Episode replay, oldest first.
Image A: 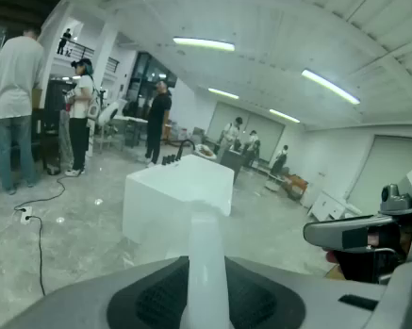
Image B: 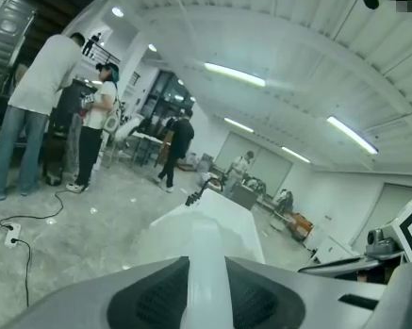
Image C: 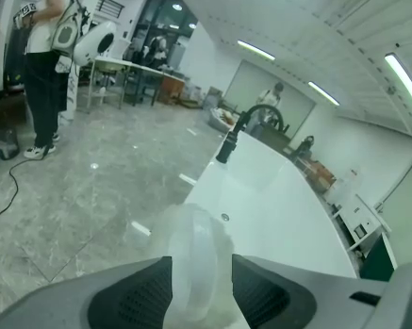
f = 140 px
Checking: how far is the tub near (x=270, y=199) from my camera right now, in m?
1.24
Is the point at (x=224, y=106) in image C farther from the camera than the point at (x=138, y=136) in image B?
Yes.
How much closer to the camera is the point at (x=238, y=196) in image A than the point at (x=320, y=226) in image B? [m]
0.47
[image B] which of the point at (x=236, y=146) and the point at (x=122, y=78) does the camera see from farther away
point at (x=236, y=146)
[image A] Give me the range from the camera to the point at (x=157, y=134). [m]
2.73
